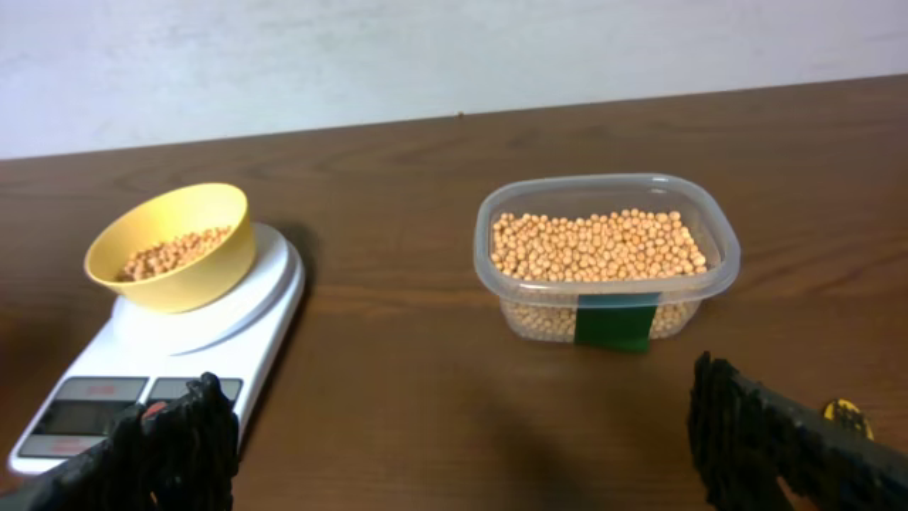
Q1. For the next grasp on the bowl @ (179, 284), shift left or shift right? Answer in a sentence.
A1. With respect to the fingers, the bowl @ (179, 284) is located on the left.

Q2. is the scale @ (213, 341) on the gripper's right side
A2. No.

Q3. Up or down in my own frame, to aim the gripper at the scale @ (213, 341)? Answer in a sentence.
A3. In the gripper frame, pointing straight at the scale @ (213, 341) requires the gripper to move down.

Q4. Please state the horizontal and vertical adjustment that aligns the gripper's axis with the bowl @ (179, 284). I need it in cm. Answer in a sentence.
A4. Aligning the claw with the bowl @ (179, 284) in the gripper's own frame takes 18.5 centimetres to the left and 7.7 centimetres down.

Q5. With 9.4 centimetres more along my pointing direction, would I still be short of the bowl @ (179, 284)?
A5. Yes.

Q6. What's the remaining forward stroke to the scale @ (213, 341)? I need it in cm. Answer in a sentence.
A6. The fingertips would draw even with the scale @ (213, 341) after a forward move of 20.0 centimetres.

